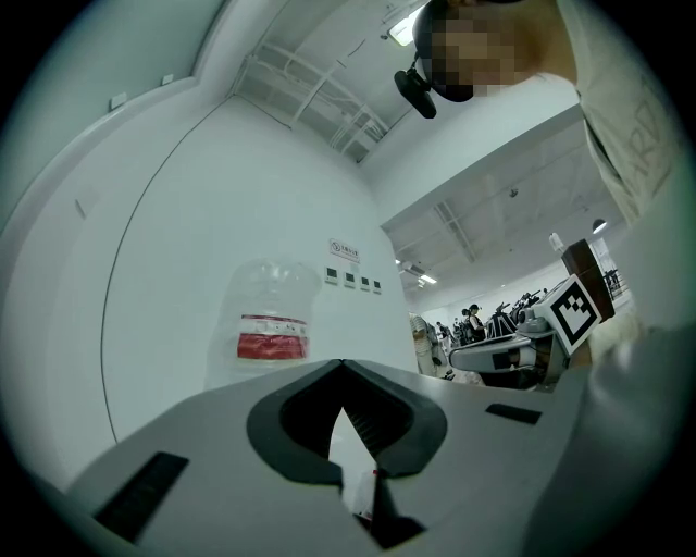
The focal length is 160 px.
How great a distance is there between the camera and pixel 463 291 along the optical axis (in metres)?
5.043

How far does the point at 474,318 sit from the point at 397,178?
351.6 cm

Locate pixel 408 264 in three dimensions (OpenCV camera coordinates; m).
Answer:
(1.673, -0.374, 4.329)

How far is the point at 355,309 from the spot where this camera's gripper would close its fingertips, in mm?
853

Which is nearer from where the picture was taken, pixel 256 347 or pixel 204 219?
pixel 256 347

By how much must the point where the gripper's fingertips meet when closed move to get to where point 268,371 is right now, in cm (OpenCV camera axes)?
(-18.4, 15.4, 20.6)

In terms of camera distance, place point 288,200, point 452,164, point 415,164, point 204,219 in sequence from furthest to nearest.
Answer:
1. point 415,164
2. point 452,164
3. point 288,200
4. point 204,219

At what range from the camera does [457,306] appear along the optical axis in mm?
5263

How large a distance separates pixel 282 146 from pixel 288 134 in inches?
12.38

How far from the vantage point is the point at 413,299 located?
610.4 cm

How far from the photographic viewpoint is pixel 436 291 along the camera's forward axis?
18.524 feet

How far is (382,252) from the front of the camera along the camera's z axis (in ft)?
4.742

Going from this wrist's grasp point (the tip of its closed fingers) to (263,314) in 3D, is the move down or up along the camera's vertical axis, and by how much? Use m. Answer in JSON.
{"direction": "down", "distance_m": 0.034}

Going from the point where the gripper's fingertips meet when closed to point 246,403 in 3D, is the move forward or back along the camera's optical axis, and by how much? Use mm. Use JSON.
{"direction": "back", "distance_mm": 61}

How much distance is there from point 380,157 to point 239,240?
6.955 feet

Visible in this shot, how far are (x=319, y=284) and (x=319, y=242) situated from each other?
469 millimetres

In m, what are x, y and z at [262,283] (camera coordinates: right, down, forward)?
(-0.216, 0.013, 0.391)

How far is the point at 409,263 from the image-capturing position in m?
4.348

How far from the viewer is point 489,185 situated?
7.899 feet

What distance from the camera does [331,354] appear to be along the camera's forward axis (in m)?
0.735

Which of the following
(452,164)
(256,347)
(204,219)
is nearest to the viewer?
(256,347)

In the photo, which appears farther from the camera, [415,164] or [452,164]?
[415,164]

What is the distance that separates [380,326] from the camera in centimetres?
104.9

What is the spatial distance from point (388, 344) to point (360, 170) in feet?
7.095

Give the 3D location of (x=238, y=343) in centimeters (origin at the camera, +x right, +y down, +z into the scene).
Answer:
(-24.8, 14.8, 32.0)

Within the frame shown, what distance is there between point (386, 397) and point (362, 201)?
5.760 ft

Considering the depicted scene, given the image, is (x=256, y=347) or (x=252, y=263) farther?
(x=252, y=263)
